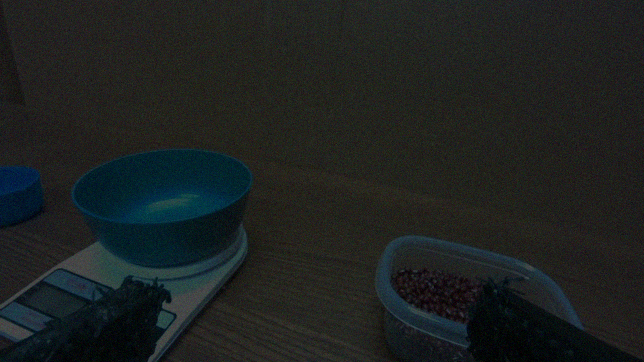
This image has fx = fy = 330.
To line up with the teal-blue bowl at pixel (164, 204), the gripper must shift left.
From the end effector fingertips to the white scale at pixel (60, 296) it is 309 mm.
